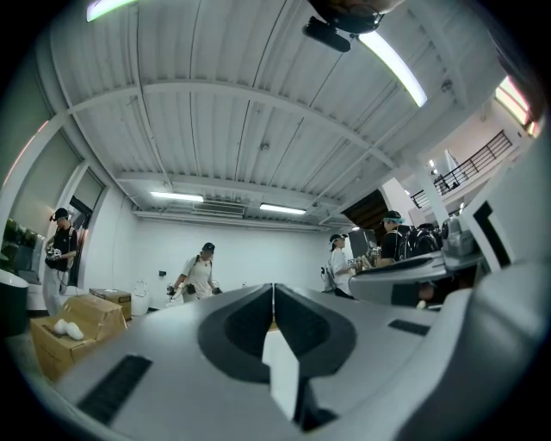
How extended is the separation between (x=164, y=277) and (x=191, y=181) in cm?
250.3

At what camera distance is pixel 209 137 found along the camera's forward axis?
1.562m

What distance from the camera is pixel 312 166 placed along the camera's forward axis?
2237 millimetres

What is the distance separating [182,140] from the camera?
151.4cm

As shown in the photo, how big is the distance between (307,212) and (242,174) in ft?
6.474

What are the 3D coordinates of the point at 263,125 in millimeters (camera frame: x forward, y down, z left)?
(1485, -1246, 158)

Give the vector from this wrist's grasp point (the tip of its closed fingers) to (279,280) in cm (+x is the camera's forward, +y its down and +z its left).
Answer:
(334.9, 165.6, -11.4)

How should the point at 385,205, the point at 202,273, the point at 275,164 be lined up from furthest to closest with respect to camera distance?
the point at 385,205, the point at 275,164, the point at 202,273

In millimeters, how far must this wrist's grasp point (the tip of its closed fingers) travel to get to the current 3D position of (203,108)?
1971

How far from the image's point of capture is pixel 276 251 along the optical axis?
3771 millimetres

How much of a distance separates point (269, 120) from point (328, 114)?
2.551 feet

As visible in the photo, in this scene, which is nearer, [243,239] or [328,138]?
[328,138]

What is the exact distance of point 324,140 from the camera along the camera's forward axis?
1732mm

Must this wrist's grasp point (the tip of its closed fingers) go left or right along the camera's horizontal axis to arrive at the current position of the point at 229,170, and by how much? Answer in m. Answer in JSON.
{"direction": "left", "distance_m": 0.833}

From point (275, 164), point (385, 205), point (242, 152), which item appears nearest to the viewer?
point (242, 152)

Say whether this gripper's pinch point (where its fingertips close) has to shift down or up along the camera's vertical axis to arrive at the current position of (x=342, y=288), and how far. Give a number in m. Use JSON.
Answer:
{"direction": "down", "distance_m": 0.844}

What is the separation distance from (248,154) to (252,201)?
1.432 m

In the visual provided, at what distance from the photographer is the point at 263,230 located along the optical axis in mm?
3894

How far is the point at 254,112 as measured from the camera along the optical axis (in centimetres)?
132.1

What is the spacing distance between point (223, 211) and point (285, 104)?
253.6 centimetres

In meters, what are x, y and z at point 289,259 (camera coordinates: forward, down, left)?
(3.812, 1.208, -0.443)

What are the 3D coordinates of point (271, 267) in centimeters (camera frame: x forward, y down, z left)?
(353.5, 134.7, 9.7)

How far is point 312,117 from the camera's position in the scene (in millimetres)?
1225

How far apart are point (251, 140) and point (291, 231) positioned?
307.4 cm

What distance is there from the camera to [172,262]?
2.710m

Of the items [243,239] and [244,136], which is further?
[243,239]

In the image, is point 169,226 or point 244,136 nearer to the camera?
point 244,136
